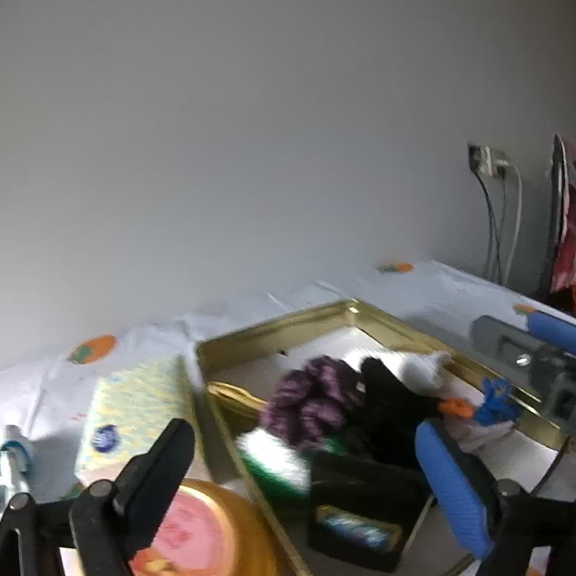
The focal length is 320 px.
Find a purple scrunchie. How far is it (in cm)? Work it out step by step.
Location: (313, 403)
Opposite edges: (283, 442), (344, 361)
Size in the image = sqrt((344 - 283)^2 + (442 - 361)^2) = 101 px
Real size: about 6.1 cm
Distance from the camera = focal length * real size / size in the image = 320 * 6.1 / 101 = 19.3 cm
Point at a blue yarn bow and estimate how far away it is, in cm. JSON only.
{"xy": [496, 398], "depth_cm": 20.3}
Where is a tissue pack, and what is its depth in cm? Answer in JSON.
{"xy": [136, 413], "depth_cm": 22.0}
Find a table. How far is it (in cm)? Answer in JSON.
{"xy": [444, 288], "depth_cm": 54.4}
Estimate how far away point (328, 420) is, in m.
0.170
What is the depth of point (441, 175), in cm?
65.0
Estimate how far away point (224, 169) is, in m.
0.472
